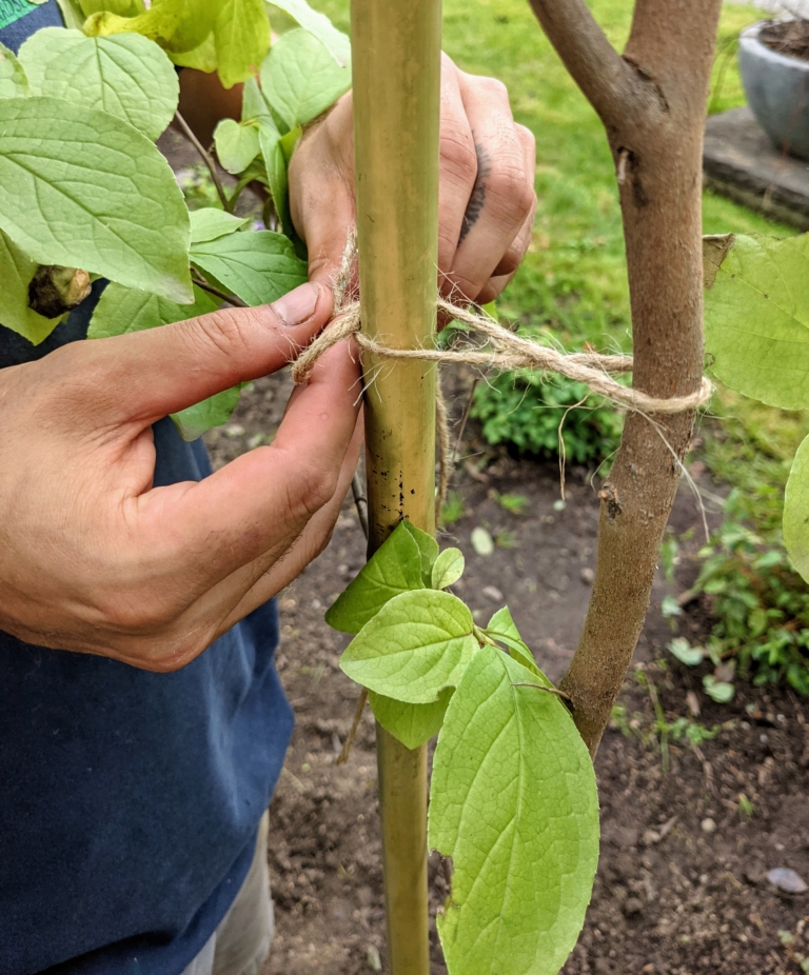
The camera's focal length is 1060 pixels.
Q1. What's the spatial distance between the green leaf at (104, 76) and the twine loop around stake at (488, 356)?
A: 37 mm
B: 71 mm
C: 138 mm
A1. C

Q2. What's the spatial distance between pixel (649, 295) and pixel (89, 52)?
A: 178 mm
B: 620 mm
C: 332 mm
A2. A

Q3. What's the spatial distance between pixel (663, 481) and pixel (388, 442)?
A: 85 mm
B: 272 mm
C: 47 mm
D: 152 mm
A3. A

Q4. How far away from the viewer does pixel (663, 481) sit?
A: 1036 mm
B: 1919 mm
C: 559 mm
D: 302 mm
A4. D

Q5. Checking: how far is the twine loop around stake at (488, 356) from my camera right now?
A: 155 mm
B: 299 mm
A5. B

